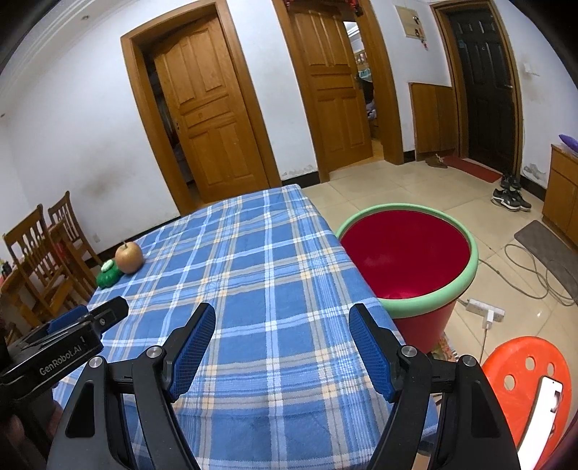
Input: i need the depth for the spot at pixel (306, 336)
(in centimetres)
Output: 21.0 cm
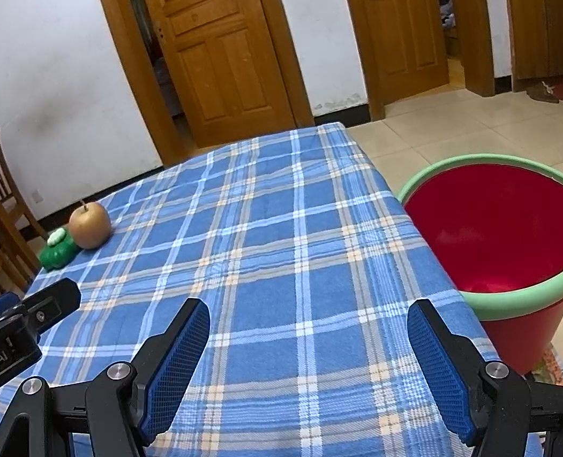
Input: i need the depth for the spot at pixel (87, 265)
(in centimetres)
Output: 41.3 cm
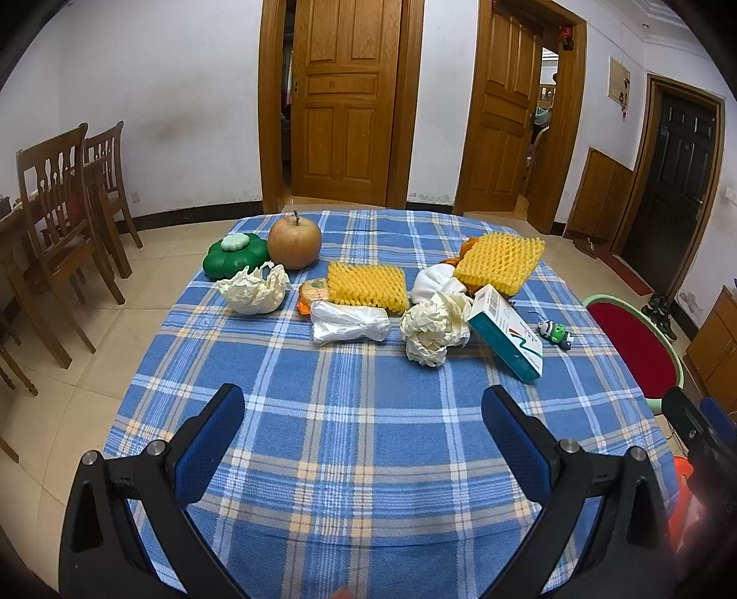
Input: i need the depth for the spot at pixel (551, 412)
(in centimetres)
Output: 19.9 cm
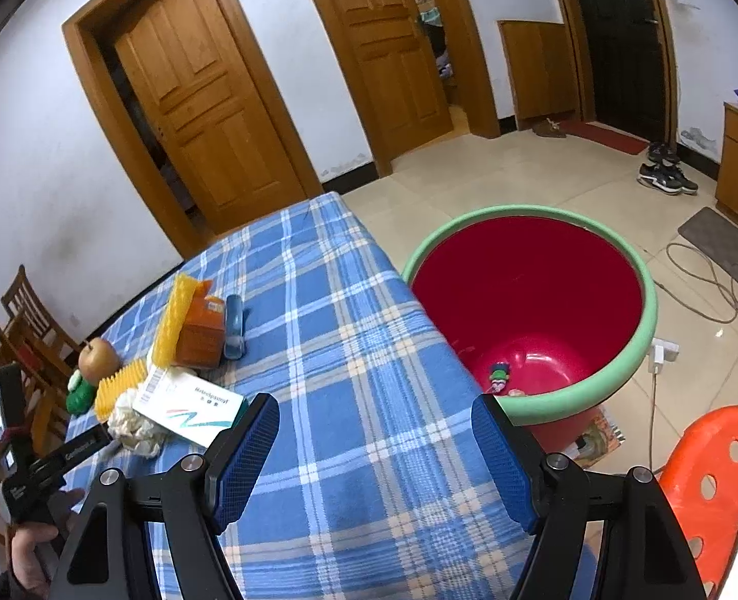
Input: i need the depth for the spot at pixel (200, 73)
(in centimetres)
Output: 135.6 cm
